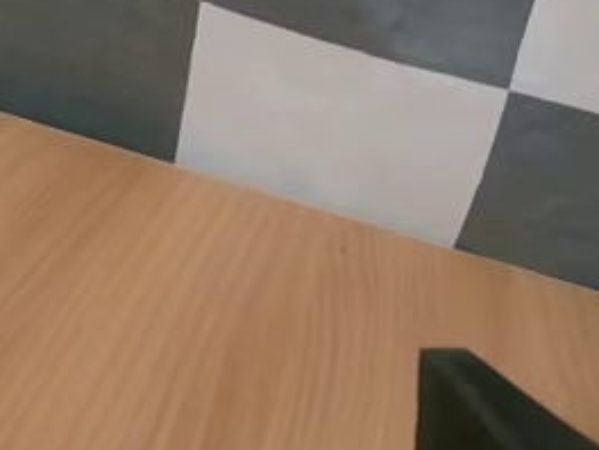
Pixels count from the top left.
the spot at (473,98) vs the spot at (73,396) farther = the spot at (473,98)
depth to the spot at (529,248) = 45.2 cm
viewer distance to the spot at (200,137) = 46.2 cm
